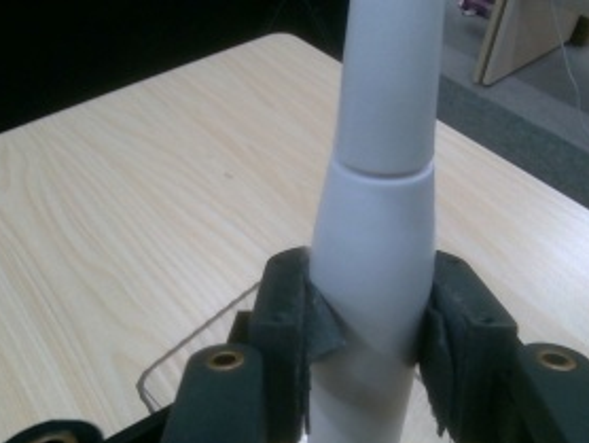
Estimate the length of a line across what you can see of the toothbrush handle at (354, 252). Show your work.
True size ≈ 2.3 cm
Edge pixels: (310, 251), (433, 256)
Size in pixels = √((433 - 310)² + (256 - 251)²) = 123 px
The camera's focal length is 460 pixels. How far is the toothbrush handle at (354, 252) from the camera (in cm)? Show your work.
Depth = focal length · true size / size in pixels = 460 · 2.3 / 123 = 8.6 cm
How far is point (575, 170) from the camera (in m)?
1.241
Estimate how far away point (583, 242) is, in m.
0.353
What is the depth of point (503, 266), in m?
0.338
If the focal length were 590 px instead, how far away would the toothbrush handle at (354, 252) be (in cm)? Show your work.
Depth = focal length · true size / size in pixels = 590 · 2.3 / 123 = 11.0 cm
